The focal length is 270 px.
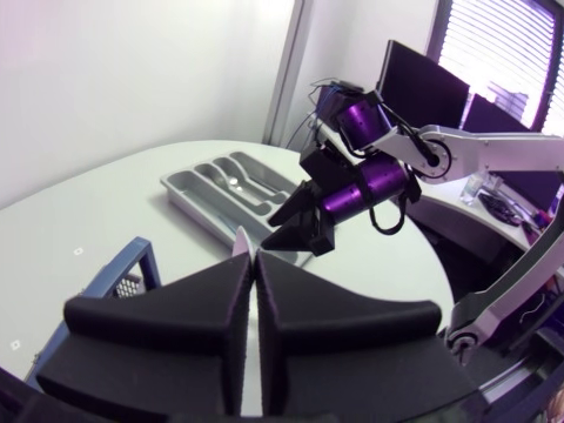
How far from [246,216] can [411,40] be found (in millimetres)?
1943

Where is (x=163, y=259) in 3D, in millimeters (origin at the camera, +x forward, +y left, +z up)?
(459, 218, -92)

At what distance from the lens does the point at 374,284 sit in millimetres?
545

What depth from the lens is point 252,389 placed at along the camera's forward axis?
0.319 metres

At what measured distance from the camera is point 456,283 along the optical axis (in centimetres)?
169.3

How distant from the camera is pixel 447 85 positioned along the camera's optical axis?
1092 mm

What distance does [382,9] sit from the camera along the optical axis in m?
1.507

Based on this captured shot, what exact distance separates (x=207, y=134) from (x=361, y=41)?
1.564 m

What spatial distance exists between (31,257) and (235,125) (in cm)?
96.2

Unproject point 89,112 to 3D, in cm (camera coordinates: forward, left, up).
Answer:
(52.2, 49.3, 25.2)

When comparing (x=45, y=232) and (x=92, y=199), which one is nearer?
(x=45, y=232)

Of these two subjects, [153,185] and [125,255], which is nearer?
[125,255]

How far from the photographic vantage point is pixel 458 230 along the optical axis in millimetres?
1976

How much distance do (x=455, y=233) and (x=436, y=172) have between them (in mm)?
2215

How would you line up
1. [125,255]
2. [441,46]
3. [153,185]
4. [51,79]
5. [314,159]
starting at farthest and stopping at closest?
1. [441,46]
2. [153,185]
3. [51,79]
4. [314,159]
5. [125,255]

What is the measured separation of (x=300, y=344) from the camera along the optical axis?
1.59 inches

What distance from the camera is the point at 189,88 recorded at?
79.1 centimetres

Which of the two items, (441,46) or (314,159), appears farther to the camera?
(441,46)

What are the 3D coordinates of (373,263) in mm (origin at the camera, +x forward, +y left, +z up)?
(597, -216, -124)

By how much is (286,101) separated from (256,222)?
0.549 metres

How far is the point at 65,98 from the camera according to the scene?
0.437 meters

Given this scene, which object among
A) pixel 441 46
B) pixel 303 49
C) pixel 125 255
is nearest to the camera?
pixel 125 255

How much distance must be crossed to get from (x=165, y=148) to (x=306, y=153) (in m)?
0.637
